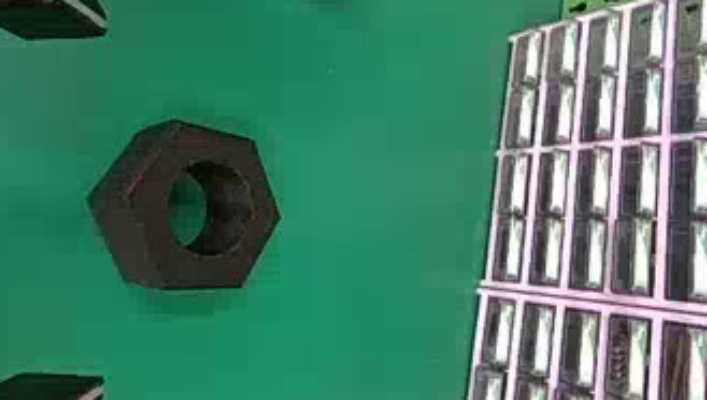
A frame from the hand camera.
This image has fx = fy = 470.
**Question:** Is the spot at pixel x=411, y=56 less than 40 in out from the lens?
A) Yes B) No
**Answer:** A

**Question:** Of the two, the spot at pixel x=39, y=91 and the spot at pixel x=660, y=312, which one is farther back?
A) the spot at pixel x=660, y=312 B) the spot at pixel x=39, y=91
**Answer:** A

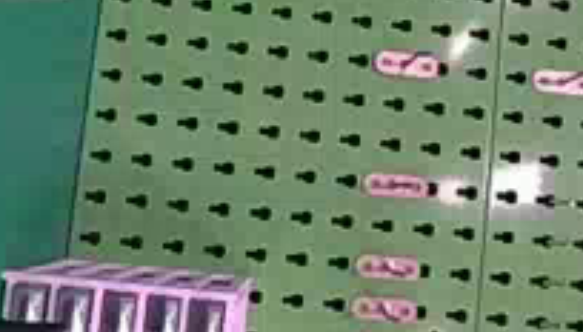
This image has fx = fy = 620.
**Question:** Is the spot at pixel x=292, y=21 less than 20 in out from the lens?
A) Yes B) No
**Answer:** B

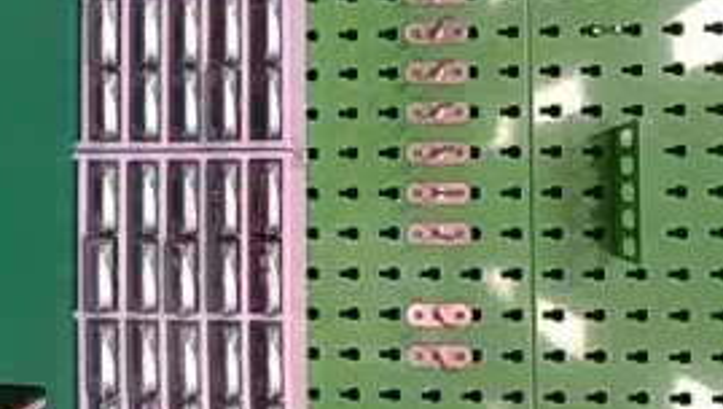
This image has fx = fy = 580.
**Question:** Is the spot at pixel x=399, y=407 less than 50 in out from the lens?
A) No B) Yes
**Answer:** B

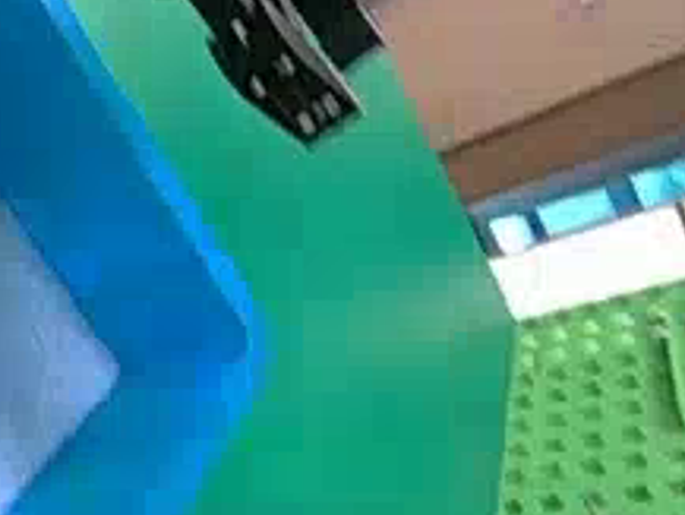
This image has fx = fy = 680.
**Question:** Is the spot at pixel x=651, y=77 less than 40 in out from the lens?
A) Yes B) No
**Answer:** B

